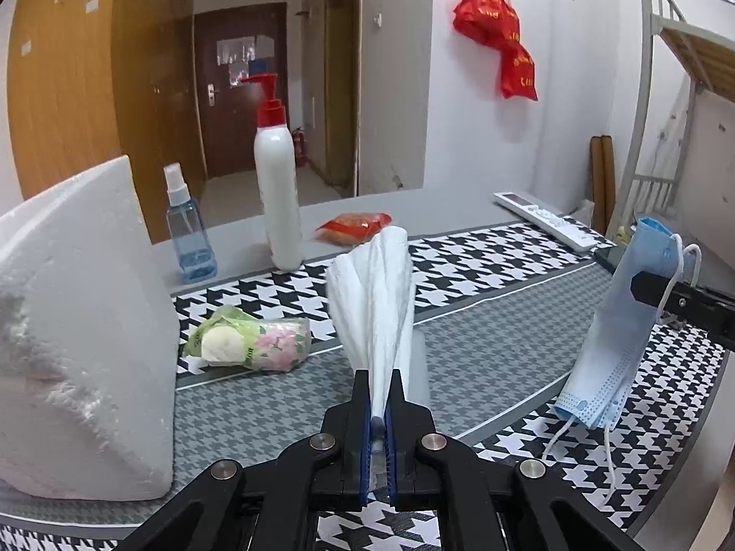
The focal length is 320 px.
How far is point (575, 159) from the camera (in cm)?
166.5
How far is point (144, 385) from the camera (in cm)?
14.9
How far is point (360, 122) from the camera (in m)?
1.834
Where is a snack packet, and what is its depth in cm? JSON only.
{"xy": [228, 339], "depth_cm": 20.5}
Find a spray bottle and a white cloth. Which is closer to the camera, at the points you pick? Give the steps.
Spray bottle: at (274, 154), depth ≈ 25.4 cm
White cloth: at (372, 287), depth ≈ 14.2 cm
Compare the depths: 14.2 < 25.4
Closer to the camera: white cloth
